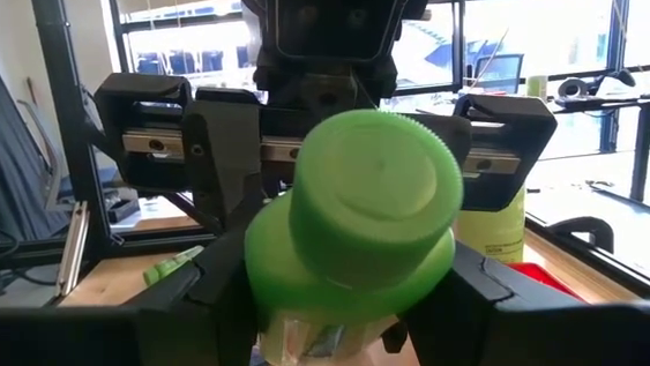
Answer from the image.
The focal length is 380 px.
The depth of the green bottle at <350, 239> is 5.3 centimeters.
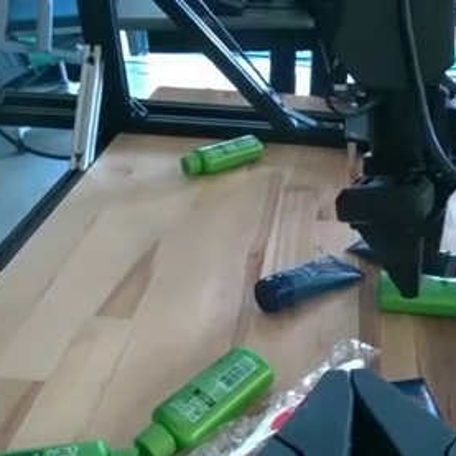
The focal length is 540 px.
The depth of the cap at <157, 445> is 31.2 centimeters.
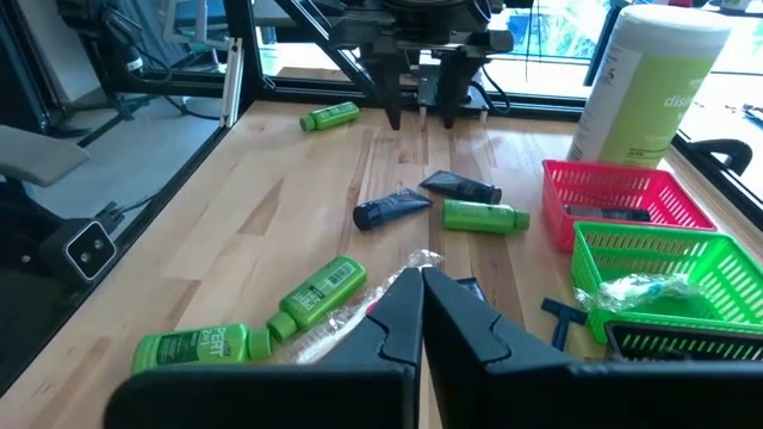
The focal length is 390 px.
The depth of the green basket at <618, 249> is 38.6 centimeters.
